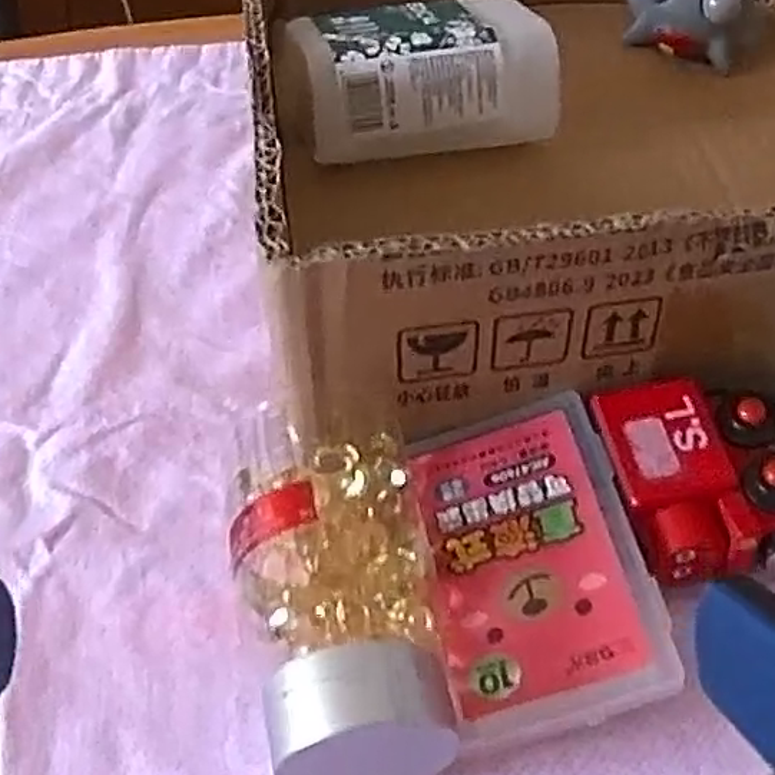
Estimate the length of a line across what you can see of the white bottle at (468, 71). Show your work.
Actual size ≈ 8.3 cm
Edge pixels: (310, 90), (559, 61)
Size in the image = √((559 − 310)² + (90 − 61)²) = 251 px
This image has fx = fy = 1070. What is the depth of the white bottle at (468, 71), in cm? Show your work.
Depth = focal length × actual size ÷ size in the image = 1070 × 8.3 ÷ 251 = 35.4 cm
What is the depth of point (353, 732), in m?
0.200
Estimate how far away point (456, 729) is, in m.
0.208
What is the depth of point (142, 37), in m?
0.475
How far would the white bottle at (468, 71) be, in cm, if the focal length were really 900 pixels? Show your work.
Depth = focal length × actual size ÷ size in the image = 900 × 8.3 ÷ 251 = 29.8 cm
